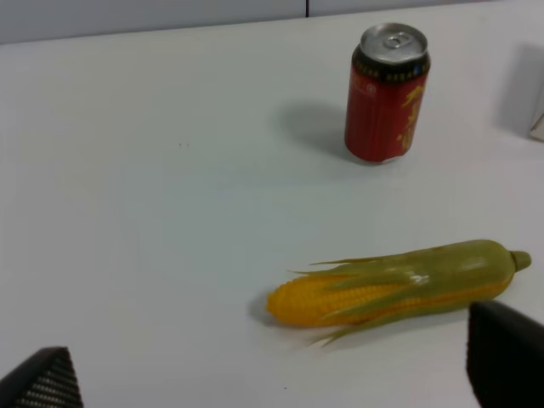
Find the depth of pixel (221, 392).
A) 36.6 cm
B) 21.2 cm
A
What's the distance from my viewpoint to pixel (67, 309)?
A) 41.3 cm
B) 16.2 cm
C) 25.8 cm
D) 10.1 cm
A
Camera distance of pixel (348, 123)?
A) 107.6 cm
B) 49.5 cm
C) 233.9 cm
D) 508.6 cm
B
